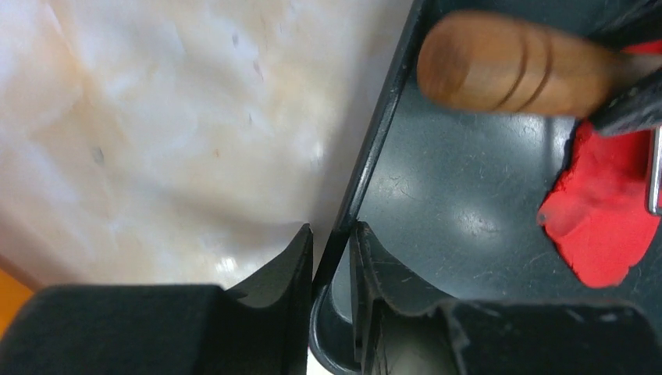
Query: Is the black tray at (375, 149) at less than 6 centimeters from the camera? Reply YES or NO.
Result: NO
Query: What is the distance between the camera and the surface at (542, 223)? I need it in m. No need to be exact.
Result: 0.18 meters
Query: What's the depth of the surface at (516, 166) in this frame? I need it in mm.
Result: 168 millimeters
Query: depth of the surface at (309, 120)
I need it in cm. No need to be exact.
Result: 14 centimeters
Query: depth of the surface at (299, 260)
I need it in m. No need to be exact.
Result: 0.10 meters
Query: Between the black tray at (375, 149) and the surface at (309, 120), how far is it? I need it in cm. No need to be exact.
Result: 3 centimeters
